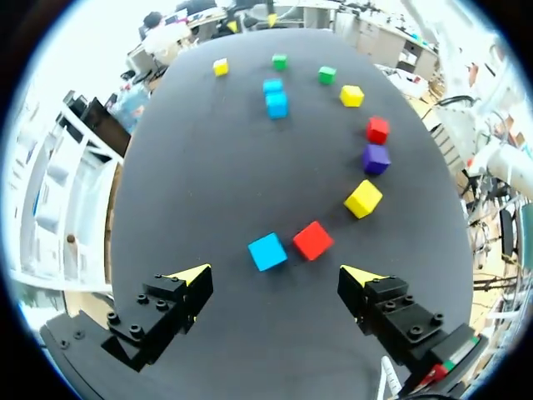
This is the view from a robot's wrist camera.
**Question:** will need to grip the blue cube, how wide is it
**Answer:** ~3.3 cm.

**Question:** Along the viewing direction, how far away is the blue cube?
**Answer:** ~17.2 cm.

